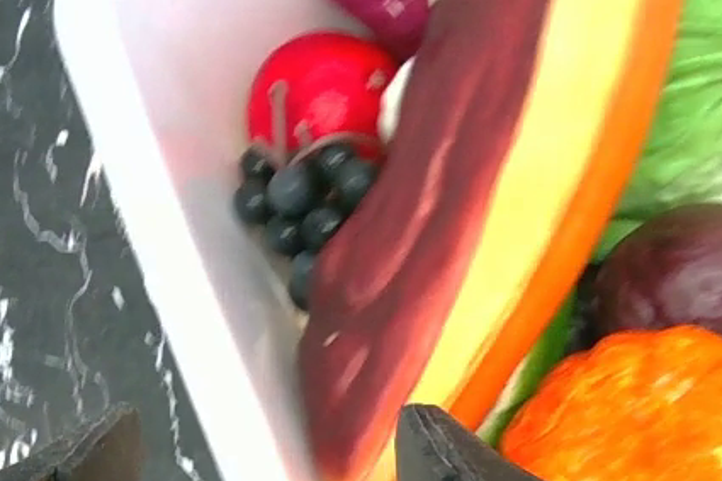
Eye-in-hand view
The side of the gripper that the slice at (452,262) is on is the right.
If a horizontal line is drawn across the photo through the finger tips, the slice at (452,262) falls above it.
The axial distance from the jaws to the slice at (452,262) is 68 millimeters.
